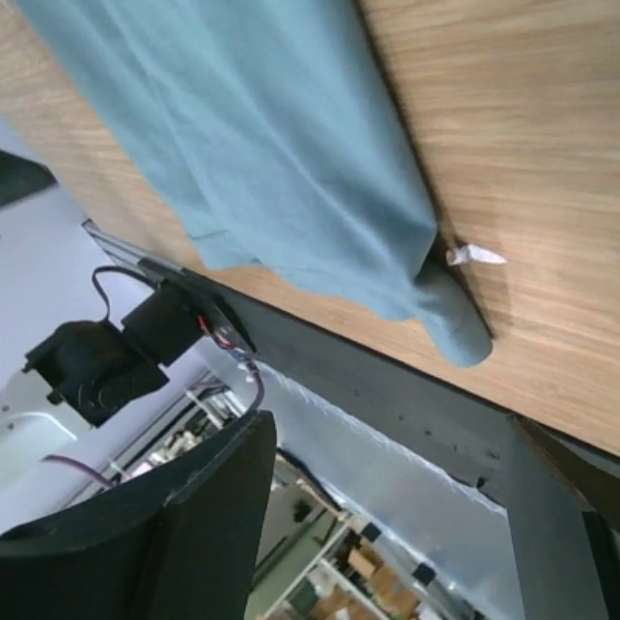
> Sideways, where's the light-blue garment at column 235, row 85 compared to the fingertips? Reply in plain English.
The left-right offset of the light-blue garment at column 235, row 85 with respect to the end effector is 51 mm left.
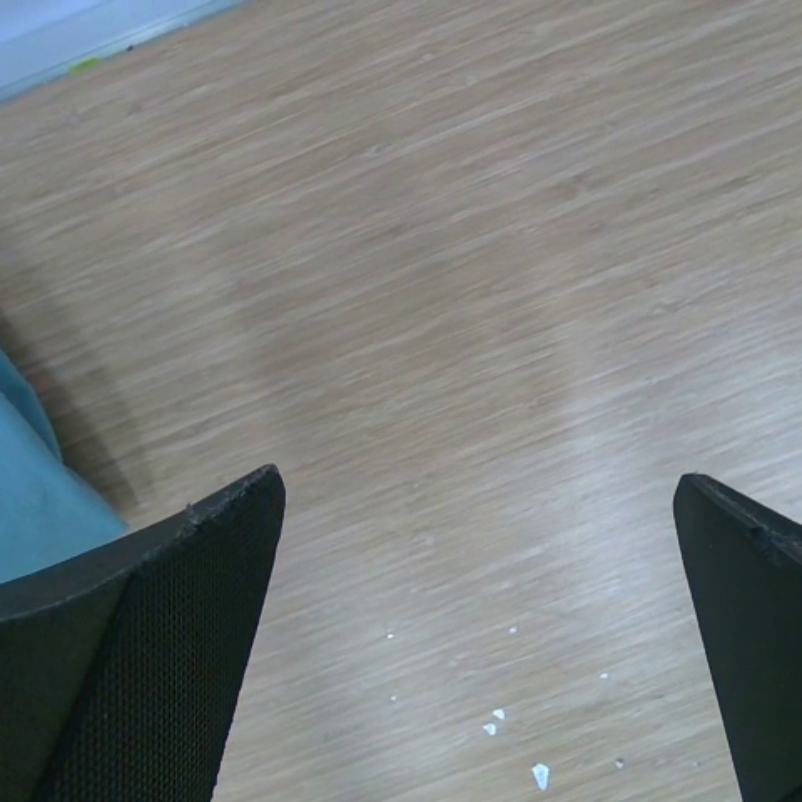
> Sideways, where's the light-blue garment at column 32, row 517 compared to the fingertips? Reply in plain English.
The left-right offset of the light-blue garment at column 32, row 517 with respect to the end effector is 226 mm left.
